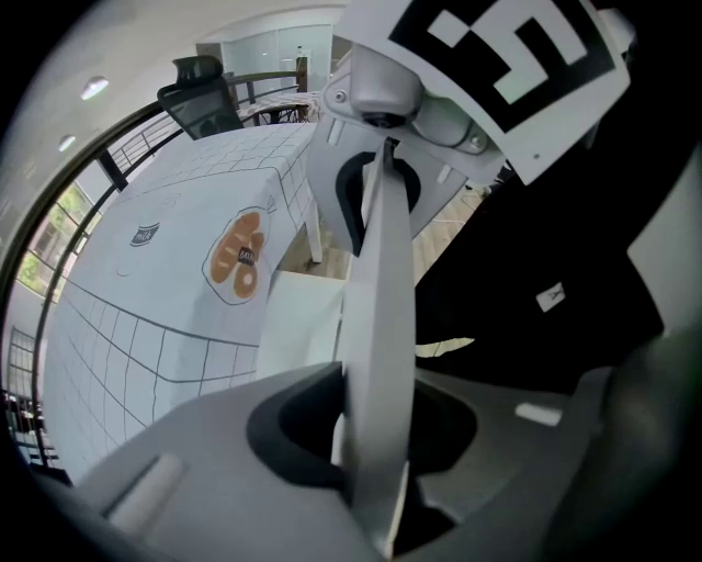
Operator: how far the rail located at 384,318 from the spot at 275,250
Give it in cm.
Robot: Approximately 32.1 centimeters
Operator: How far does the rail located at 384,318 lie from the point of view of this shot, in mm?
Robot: Approximately 82 millimeters
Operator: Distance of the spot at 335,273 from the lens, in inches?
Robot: Approximately 40.6 inches
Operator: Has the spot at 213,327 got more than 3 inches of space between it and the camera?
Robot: Yes
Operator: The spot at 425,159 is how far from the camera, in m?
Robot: Approximately 0.077 meters
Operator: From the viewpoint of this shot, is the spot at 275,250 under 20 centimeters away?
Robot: No
